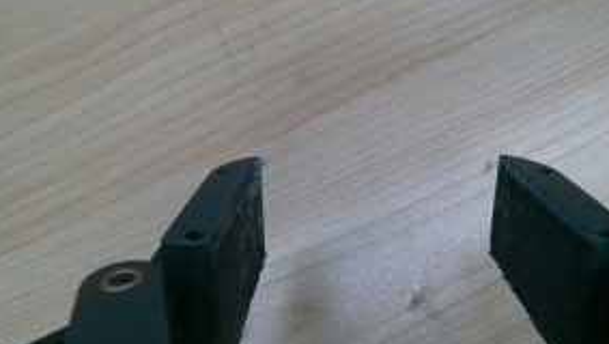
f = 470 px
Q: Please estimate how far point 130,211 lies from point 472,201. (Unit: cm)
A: 10.6 cm.
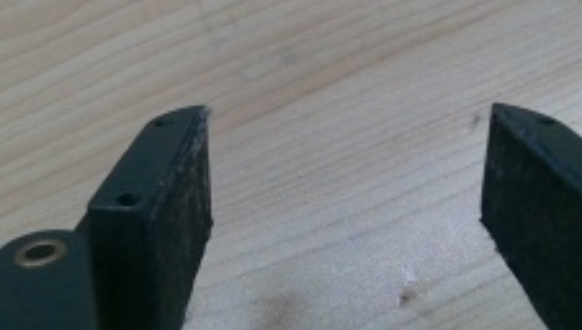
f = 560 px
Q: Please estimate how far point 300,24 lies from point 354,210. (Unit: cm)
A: 6.8 cm.
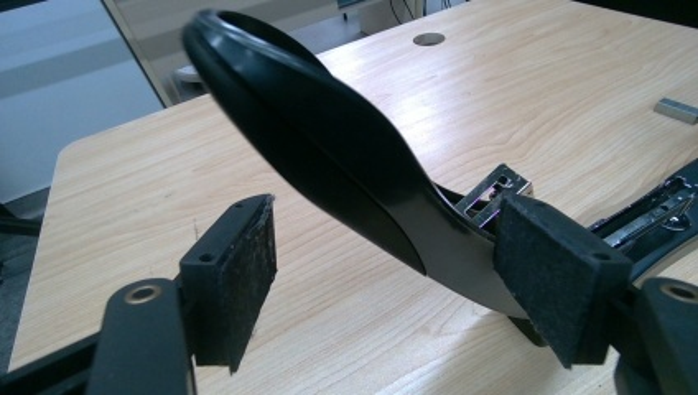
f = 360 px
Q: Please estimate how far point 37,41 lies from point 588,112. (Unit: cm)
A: 144.7 cm.
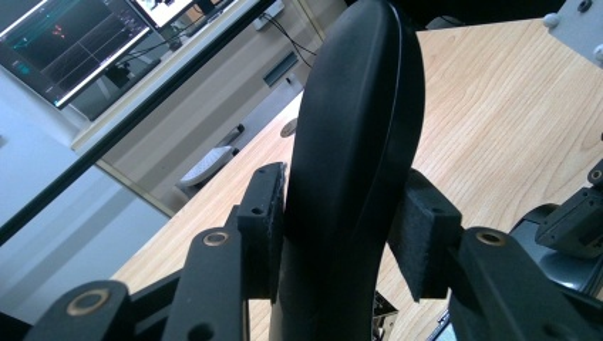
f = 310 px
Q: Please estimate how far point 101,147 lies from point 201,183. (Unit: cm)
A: 107.5 cm.
